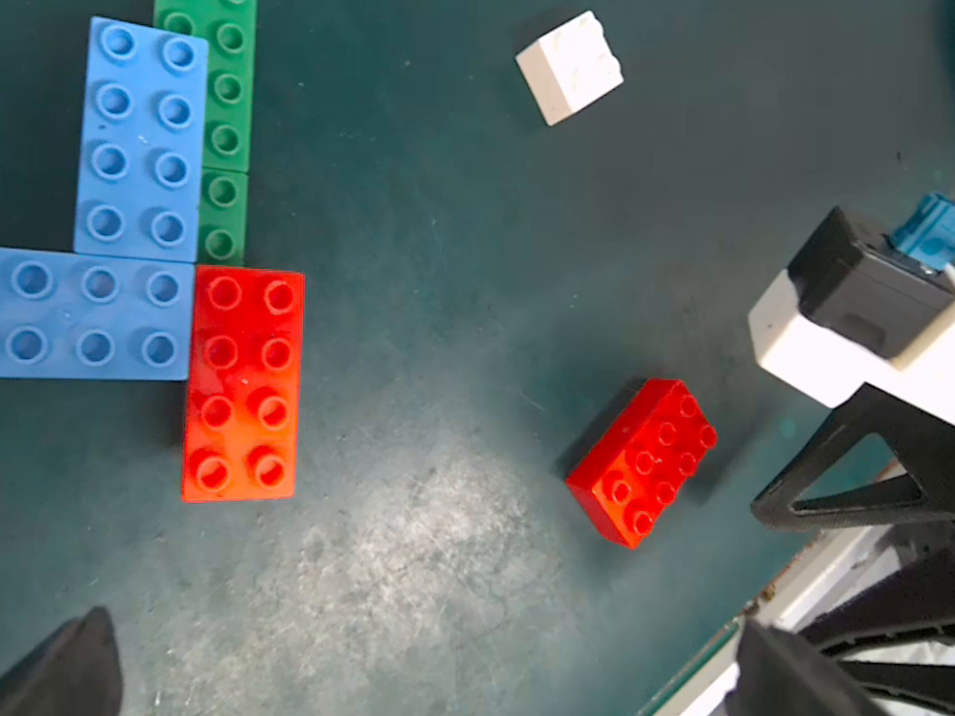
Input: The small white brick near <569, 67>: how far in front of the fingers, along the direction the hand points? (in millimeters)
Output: 218
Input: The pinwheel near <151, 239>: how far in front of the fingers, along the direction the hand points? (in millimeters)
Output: 106
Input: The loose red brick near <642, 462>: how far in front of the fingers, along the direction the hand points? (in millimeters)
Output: 148
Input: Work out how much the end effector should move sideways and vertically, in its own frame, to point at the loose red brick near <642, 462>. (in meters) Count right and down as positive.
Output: 0.09, 0.09
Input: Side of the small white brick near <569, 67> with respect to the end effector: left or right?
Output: right
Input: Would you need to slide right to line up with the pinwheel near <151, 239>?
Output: no
